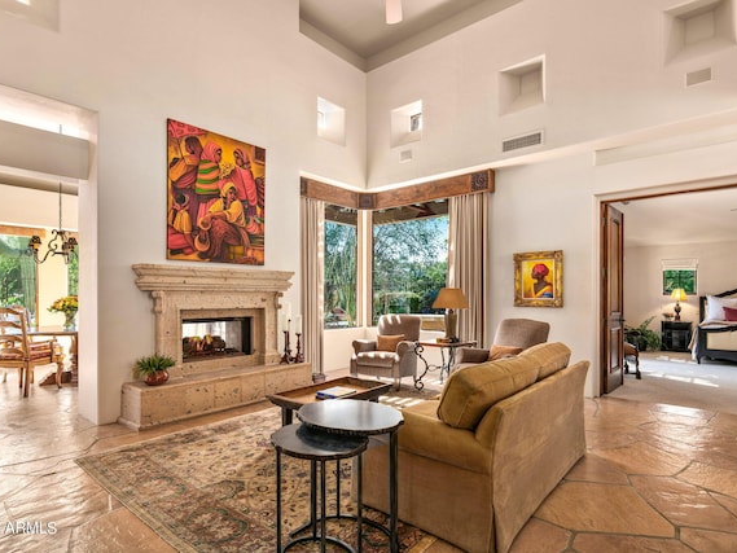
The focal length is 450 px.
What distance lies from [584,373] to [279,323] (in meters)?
4.01

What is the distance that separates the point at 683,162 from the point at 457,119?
2.93m

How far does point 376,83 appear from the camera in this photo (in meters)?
7.67

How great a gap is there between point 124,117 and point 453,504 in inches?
189

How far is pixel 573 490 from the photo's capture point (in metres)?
3.00

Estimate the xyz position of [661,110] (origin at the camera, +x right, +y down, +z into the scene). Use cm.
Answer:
(317, -180, 475)

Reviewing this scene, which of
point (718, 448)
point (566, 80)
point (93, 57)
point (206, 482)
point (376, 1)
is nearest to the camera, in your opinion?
point (206, 482)

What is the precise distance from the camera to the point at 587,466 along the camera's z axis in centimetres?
339

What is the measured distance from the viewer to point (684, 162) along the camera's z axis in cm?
494

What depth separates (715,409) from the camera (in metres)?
4.94

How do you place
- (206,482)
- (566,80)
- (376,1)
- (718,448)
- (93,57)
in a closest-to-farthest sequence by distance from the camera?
1. (206,482)
2. (718,448)
3. (93,57)
4. (566,80)
5. (376,1)

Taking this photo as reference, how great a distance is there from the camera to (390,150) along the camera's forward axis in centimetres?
741

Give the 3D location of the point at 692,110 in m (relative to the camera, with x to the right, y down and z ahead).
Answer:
(3.38, -1.73, 4.56)

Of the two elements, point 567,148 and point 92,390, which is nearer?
point 92,390

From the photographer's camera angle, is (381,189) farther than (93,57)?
Yes

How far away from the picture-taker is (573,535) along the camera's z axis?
8.08ft

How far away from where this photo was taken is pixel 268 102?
6.14m

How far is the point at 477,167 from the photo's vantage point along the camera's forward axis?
6415 mm

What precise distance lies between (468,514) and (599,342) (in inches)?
165

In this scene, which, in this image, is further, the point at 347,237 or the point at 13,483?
the point at 347,237

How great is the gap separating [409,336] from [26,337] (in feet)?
16.3

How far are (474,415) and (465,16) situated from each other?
6291 mm

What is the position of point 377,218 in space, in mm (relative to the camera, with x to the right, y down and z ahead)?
(170, -1053, 8037)
